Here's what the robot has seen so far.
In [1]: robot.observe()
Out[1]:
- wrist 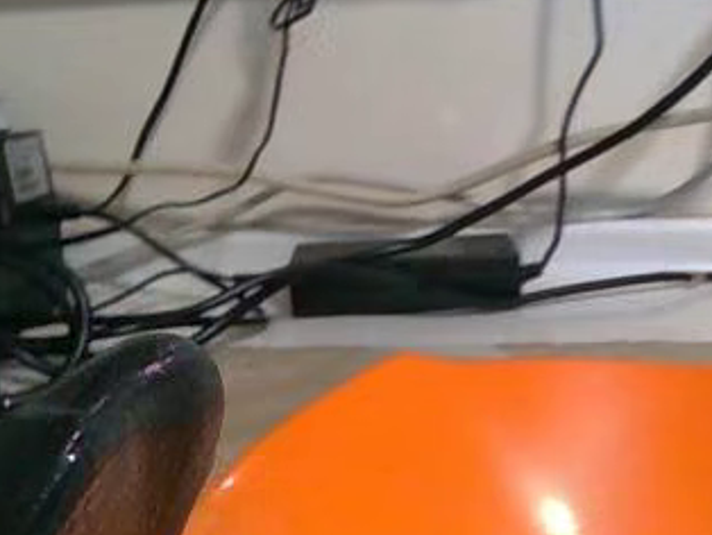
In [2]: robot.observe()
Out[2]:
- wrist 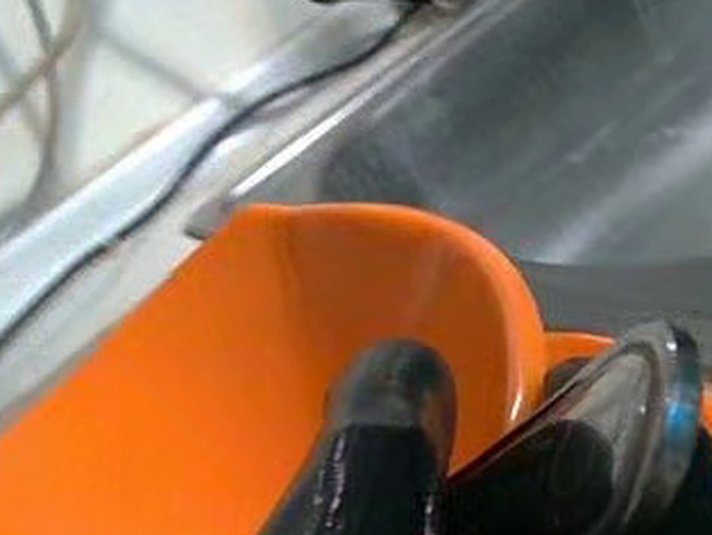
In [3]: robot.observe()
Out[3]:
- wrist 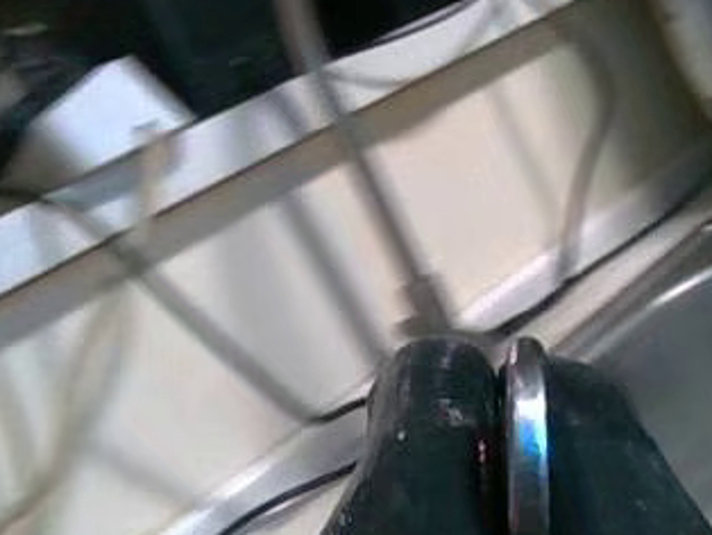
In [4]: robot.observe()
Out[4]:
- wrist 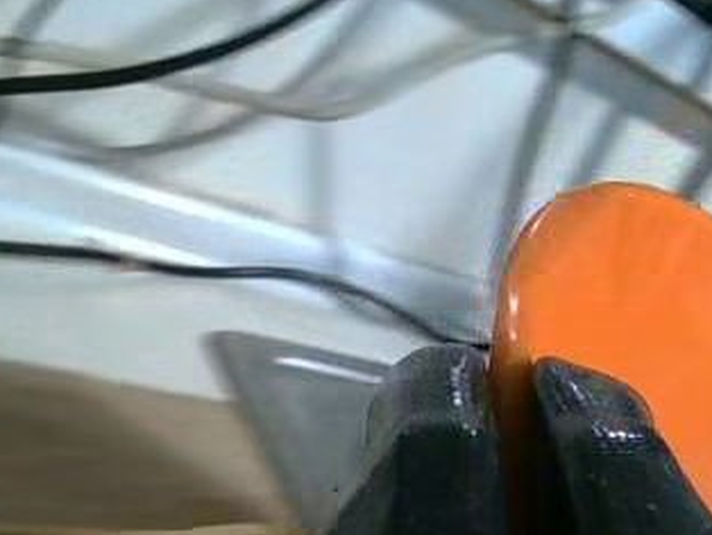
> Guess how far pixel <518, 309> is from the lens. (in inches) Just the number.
4.0
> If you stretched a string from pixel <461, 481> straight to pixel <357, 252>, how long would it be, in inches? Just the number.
18.9
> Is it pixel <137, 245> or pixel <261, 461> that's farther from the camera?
pixel <137, 245>
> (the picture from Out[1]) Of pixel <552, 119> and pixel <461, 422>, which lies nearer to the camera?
pixel <461, 422>
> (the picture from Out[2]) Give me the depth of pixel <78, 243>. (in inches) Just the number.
22.3
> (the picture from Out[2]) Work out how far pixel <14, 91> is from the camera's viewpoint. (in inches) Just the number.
21.7
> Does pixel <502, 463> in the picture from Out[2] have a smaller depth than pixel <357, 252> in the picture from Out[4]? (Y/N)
Y.
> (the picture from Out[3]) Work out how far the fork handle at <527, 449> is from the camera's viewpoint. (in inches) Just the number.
2.9
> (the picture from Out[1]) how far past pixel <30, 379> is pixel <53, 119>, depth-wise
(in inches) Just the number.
6.5
